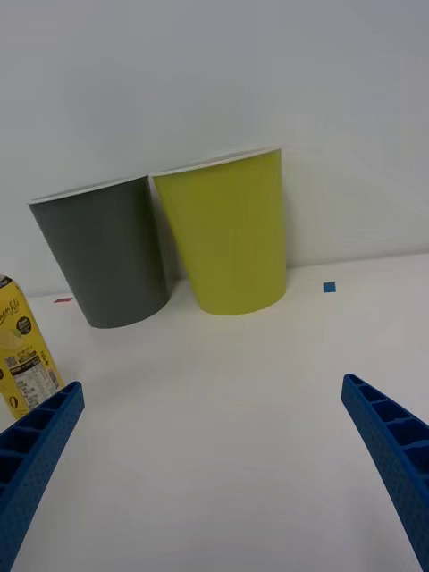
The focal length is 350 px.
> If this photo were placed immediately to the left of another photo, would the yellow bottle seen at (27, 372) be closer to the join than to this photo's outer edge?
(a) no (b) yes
(a) no
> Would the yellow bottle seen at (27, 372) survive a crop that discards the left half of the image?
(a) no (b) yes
(a) no
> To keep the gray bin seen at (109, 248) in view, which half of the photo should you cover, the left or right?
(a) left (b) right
(b) right
